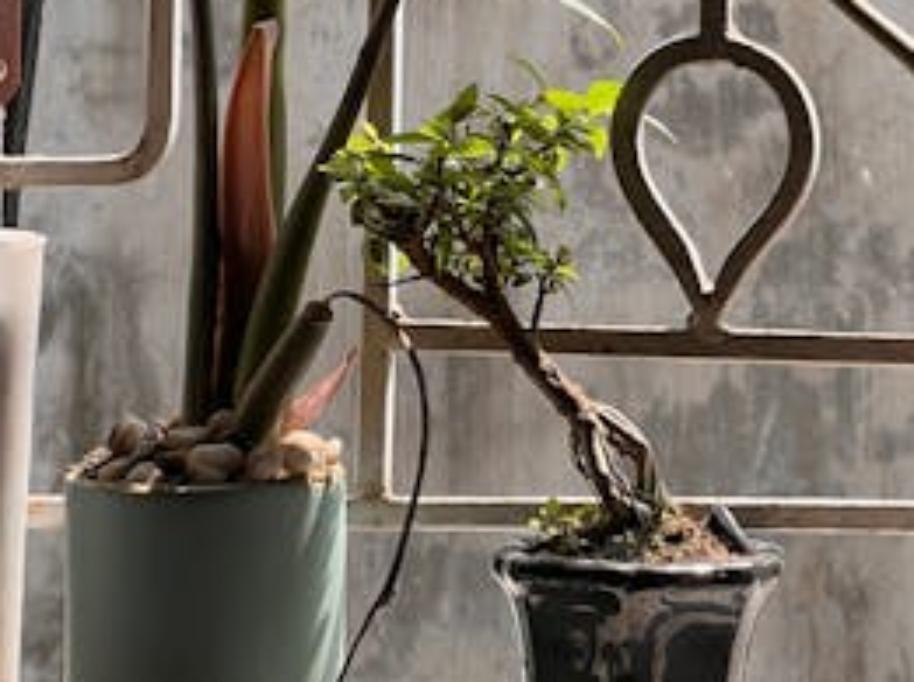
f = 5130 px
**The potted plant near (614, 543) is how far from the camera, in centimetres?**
Roughly 177.4 cm.

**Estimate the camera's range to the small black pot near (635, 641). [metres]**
Roughly 1.751 m.

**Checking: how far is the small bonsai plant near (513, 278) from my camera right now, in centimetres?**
Roughly 180.1 cm.

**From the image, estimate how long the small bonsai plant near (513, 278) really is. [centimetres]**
Roughly 17.2 cm.

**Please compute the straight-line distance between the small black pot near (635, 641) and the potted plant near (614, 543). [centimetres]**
Roughly 3.8 cm.

